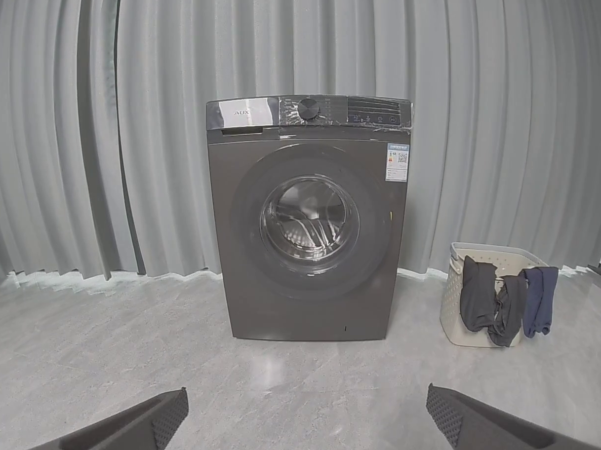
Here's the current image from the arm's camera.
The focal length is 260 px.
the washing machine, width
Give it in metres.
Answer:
0.578 m.
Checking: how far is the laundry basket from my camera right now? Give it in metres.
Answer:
0.927 m.
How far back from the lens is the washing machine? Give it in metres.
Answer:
0.681 m.
